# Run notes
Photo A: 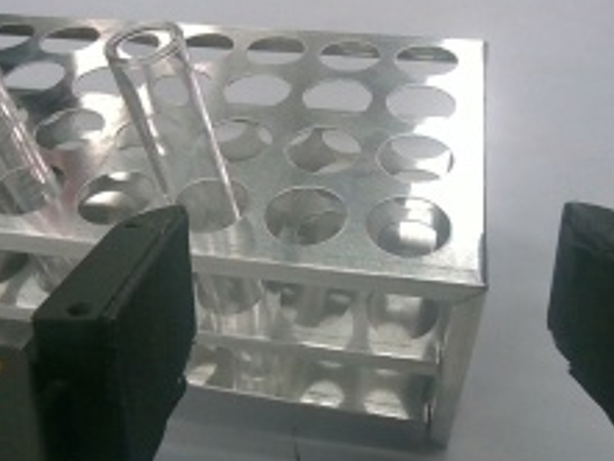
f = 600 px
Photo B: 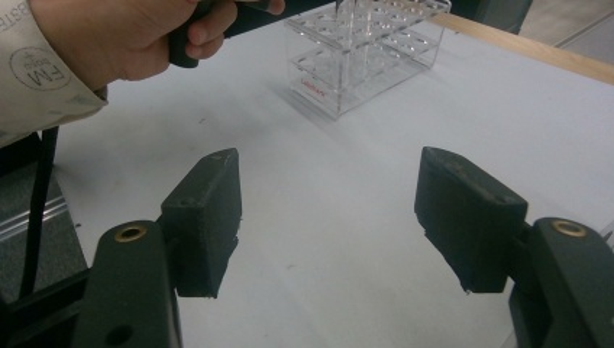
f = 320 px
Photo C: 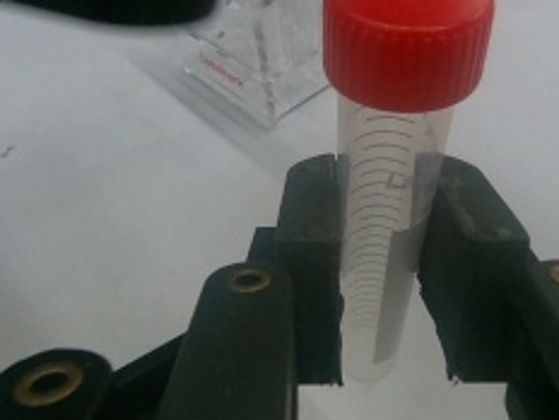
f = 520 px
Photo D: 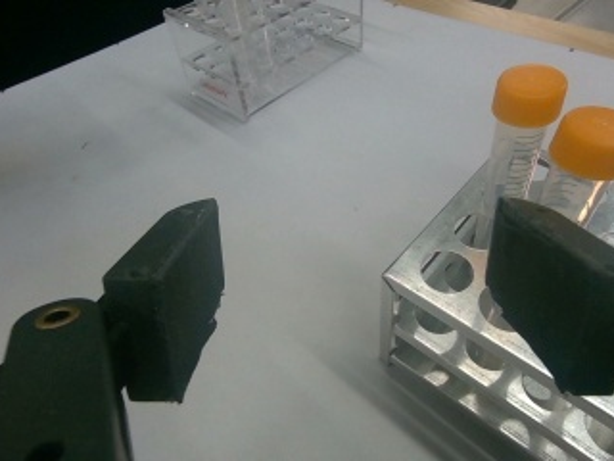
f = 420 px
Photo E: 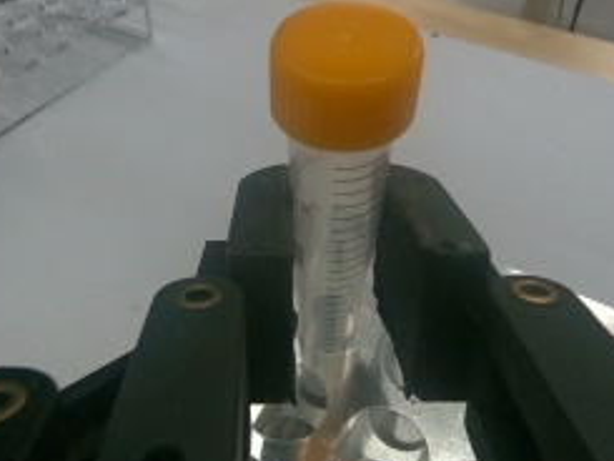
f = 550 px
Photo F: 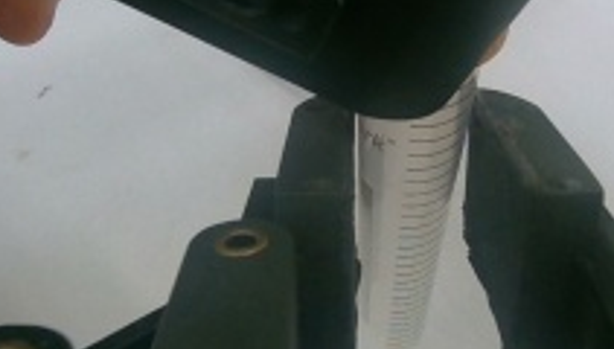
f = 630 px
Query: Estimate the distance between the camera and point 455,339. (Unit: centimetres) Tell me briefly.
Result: Somewhere near 21.0 cm.
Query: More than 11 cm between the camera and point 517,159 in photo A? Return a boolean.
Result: true
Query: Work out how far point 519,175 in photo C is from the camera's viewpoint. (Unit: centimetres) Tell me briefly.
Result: 23.6 cm.
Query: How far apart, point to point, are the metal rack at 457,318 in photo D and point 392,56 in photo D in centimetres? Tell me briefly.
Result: Just about 32.6 cm.
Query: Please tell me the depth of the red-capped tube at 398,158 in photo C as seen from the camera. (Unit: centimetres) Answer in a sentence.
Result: Its depth is about 7.5 cm.
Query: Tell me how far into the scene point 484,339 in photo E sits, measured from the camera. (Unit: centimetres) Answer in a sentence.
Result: It's 7.7 cm away.
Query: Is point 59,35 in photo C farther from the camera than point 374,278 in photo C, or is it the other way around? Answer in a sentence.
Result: Point 59,35 in photo C is the more distant one.
